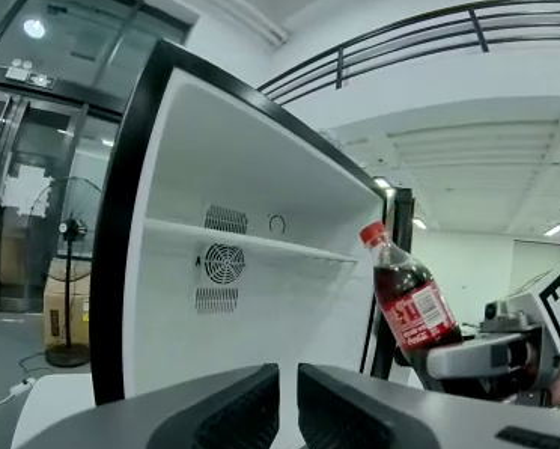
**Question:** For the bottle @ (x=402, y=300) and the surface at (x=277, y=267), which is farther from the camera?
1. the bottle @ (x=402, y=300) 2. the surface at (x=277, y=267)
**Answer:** 2

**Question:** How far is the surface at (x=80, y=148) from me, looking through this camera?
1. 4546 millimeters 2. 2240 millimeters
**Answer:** 2

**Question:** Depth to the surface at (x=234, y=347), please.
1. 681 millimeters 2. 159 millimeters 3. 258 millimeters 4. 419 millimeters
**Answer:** 4

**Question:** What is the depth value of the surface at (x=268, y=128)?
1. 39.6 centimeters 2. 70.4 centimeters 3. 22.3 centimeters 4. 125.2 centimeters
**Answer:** 3

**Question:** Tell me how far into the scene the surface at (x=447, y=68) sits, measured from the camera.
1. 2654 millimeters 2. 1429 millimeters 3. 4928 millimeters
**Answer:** 2

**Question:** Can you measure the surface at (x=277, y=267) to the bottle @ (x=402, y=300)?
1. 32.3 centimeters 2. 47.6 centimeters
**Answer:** 1

